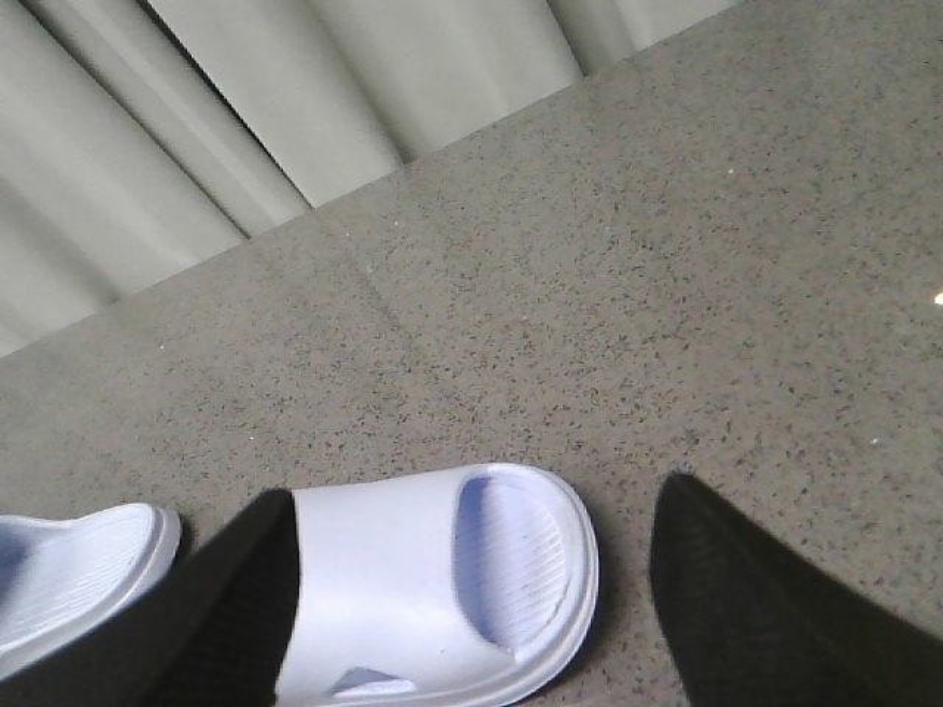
In the gripper's forward direction, the gap from the tips to the slipper at (450,581) measures 0.111 m.
The lateral and vertical move bringing the gripper in line with the slipper at (450,581) is 0.009 m left and 0.100 m down.
